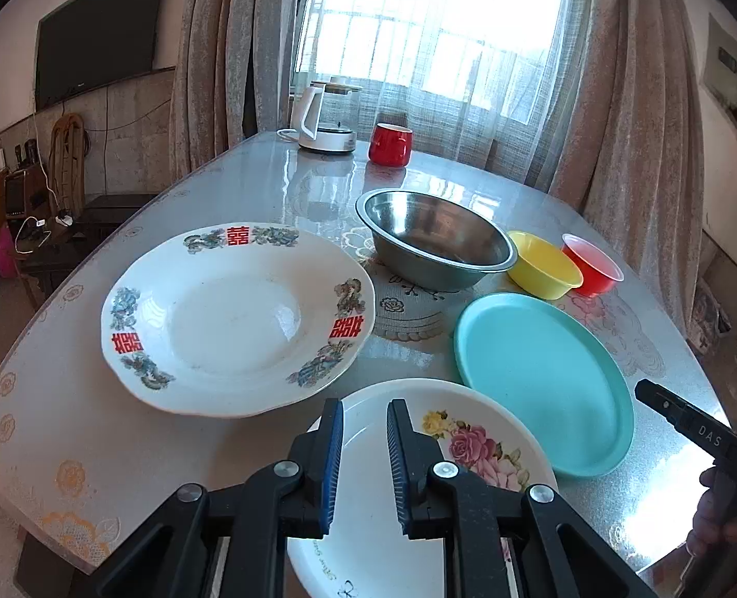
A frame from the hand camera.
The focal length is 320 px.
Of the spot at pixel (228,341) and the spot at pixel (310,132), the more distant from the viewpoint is the spot at pixel (310,132).
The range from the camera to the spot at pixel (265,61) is 79.2 centimeters.
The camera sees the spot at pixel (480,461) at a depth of 16.8 centimeters.
